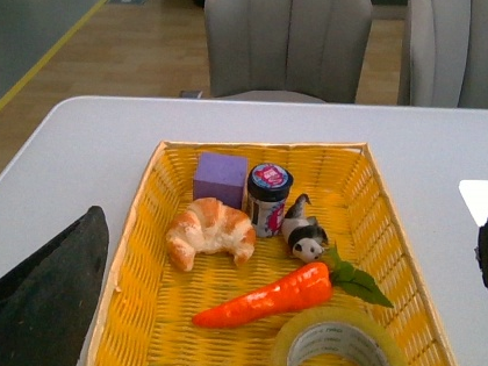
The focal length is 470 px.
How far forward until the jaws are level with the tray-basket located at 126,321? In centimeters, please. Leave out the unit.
18.7
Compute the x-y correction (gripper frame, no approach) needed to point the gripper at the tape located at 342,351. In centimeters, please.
right 7.7, down 30.9
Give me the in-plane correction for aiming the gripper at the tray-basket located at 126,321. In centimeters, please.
left 11.3, down 27.6
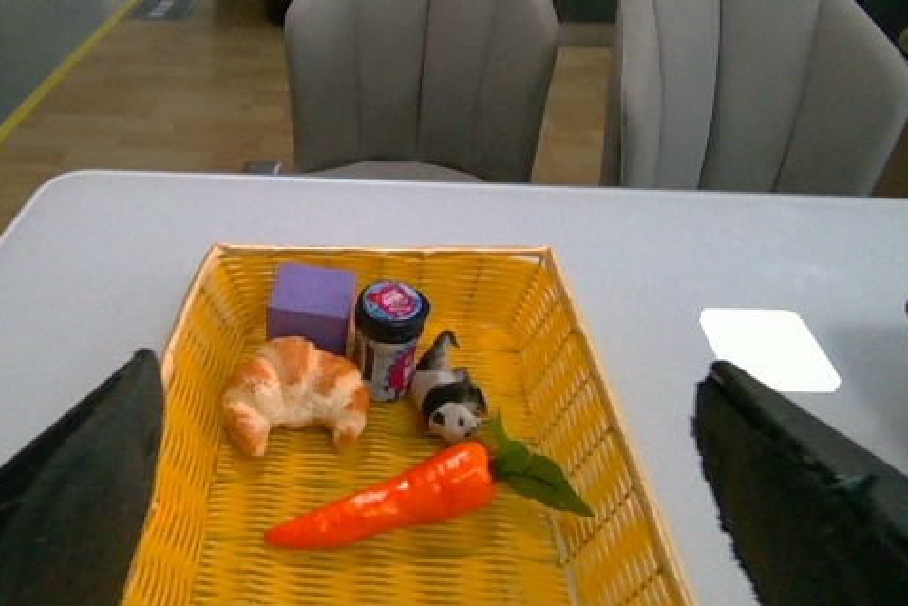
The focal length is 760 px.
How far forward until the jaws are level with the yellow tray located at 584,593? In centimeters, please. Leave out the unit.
18.2
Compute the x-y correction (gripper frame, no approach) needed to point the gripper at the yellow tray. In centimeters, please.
right 12.0, down 31.9
